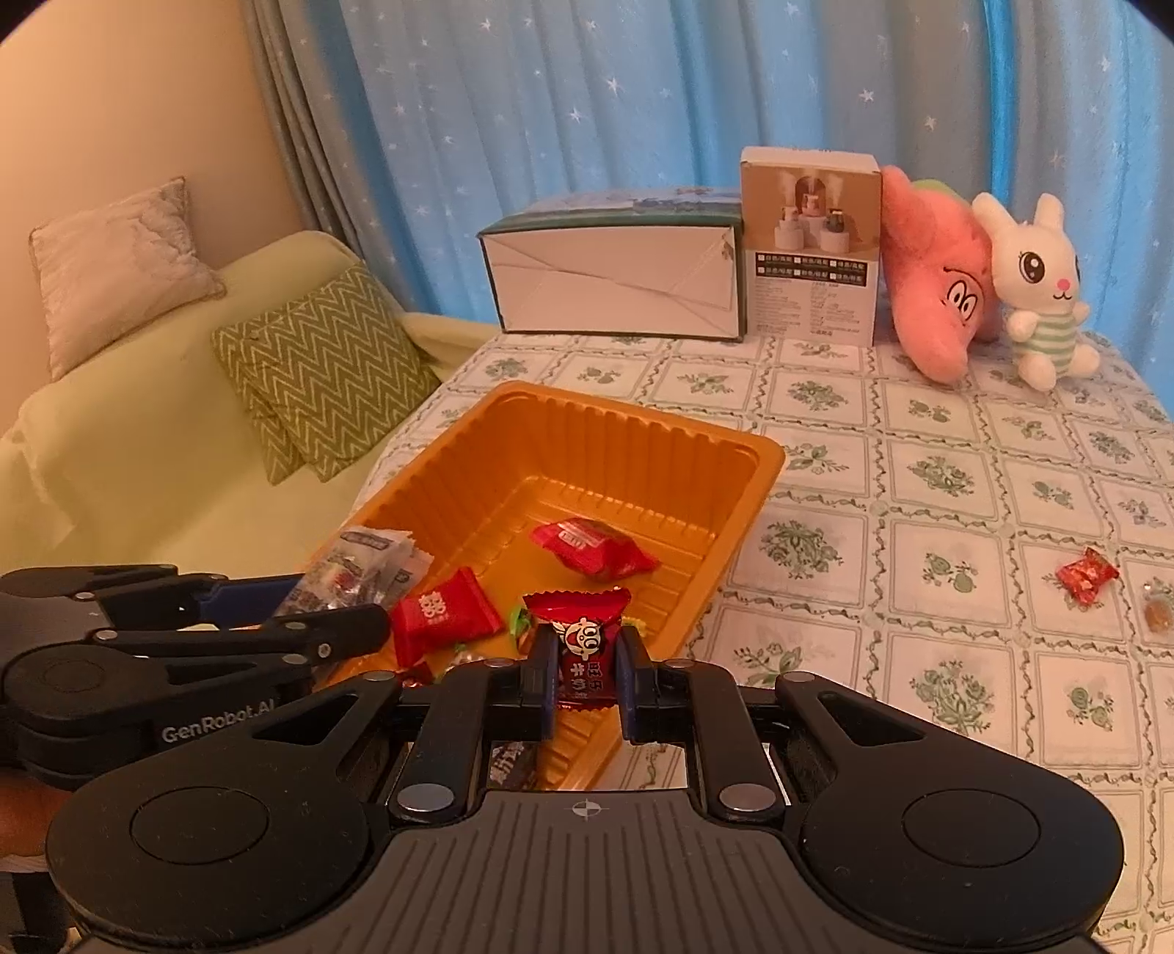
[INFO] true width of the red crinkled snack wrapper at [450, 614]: 3 cm
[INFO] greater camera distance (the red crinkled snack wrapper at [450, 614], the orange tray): the orange tray
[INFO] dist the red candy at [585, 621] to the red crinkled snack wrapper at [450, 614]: 19 cm
